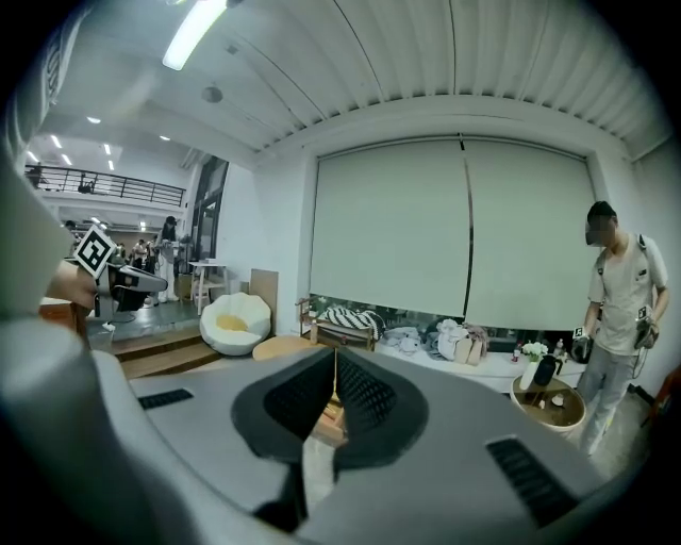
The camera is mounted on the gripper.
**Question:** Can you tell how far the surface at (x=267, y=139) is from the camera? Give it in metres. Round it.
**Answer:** Approximately 1.9 m

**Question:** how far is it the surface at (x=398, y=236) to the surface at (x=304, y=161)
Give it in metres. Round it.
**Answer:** Approximately 1.5 m

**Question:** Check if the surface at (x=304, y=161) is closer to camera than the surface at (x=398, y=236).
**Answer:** No

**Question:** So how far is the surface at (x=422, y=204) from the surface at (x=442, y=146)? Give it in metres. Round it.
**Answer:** Approximately 0.7 m

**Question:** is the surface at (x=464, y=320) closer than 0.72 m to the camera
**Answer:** No

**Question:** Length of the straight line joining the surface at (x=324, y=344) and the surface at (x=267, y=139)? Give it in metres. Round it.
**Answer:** Approximately 2.8 m

